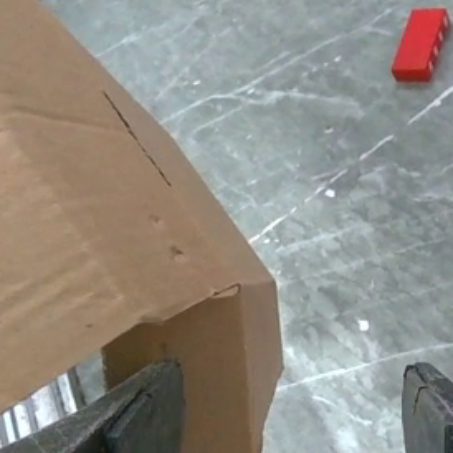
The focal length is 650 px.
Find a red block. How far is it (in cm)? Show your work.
Pixel: (429, 25)
Endpoints: (408, 82), (433, 8)
Size in pixels = √((433 − 408)² + (82 − 8)²) = 78 px
Actual size ≈ 6.2 cm
Depth = focal length × actual size ÷ size in pixels = 650 × 6.2 ÷ 78 = 51.7 cm
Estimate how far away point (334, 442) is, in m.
0.42
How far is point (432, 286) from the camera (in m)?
0.43
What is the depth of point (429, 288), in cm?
42.8
